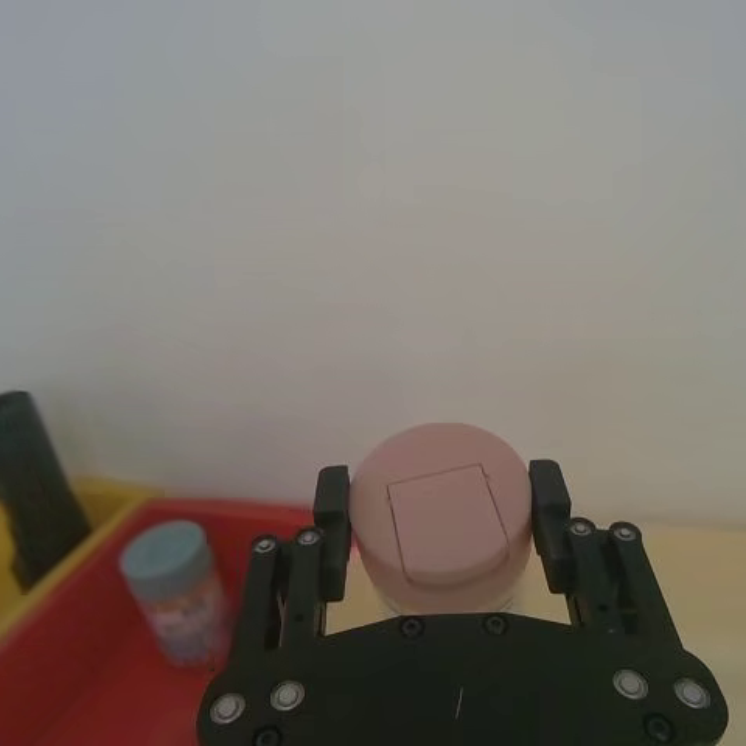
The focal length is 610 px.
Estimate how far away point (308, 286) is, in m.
0.354
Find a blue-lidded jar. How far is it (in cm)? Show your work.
Location: (167, 566)
Endpoints: (153, 528), (206, 664)
Apparent size = √((206 - 153)² + (664 - 528)²) = 146 px
Actual size ≈ 9.2 cm
Depth = focal length × actual size / apparent size = 610 × 9.2 / 146 = 38.4 cm
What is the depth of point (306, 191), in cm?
32.8
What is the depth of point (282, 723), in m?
0.099
